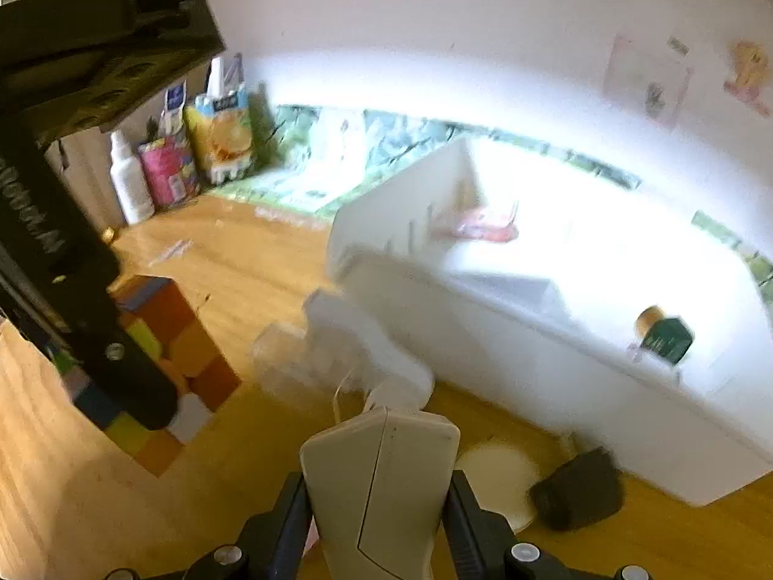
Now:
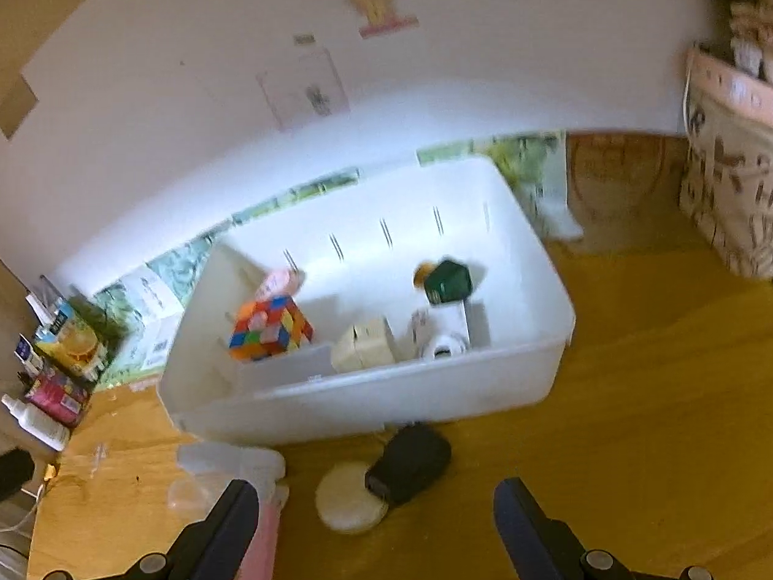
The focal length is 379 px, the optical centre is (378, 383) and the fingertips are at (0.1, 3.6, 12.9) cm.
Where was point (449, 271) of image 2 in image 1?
[682, 332]
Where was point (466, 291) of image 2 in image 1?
[675, 361]
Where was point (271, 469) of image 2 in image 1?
[418, 391]
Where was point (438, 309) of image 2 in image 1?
[651, 357]
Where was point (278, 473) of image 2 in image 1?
[420, 401]
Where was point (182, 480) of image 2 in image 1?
[285, 332]
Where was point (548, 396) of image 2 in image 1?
[705, 506]
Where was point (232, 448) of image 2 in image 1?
[381, 336]
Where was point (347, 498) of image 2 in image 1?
[494, 487]
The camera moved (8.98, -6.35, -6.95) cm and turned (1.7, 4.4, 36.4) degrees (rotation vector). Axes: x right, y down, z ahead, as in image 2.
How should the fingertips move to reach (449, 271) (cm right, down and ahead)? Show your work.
Match in image 1: (682, 332)
Lens distortion: too large to triangulate
Estimated depth ≈ 31.1 cm
Right of the camera ≈ 6.0 cm
Down from the camera ≈ -9.6 cm
Offset = (right, down, depth) - fingertips = (6.0, -9.6, 31.1) - (0.1, 3.6, 12.9) = (5.9, -13.2, 18.2) cm
Would the fingertips close on that exact spot? no
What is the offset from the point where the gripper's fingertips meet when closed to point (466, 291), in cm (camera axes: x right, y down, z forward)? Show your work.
Match in image 1: (675, 361)
Lens distortion: too large to triangulate
Estimated depth ≈ 32.5 cm
Right of the camera ≈ 7.8 cm
Down from the camera ≈ -8.2 cm
Offset = (right, down, depth) - fingertips = (7.8, -8.2, 32.5) - (0.1, 3.6, 12.9) = (7.7, -11.8, 19.6) cm
Would the fingertips close on that exact spot? no
